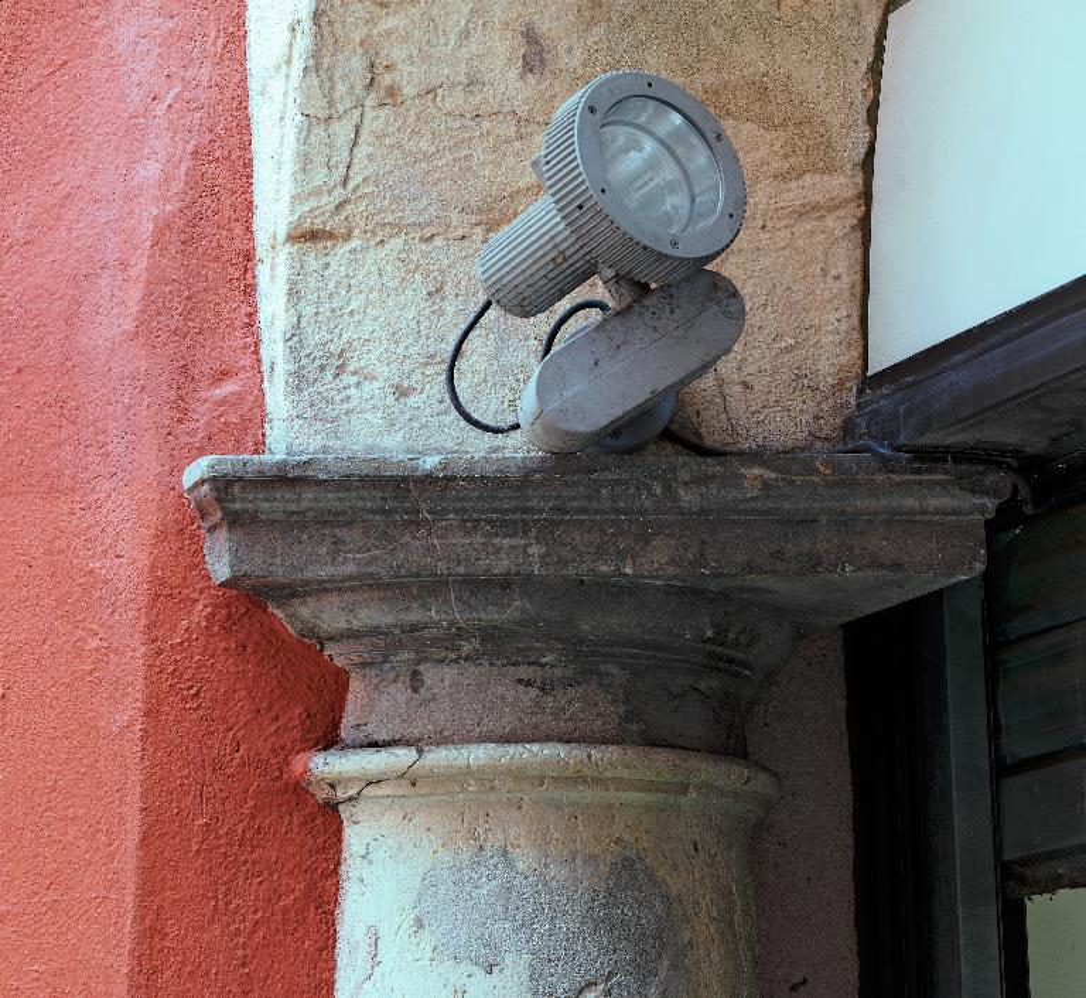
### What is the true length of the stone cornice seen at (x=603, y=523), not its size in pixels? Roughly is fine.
about 0.7 m

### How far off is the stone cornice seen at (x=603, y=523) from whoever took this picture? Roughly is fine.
about 2.1 m

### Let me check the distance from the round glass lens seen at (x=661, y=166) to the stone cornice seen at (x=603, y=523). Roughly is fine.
about 0.4 m

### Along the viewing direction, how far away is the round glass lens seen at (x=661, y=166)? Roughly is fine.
about 1.9 m

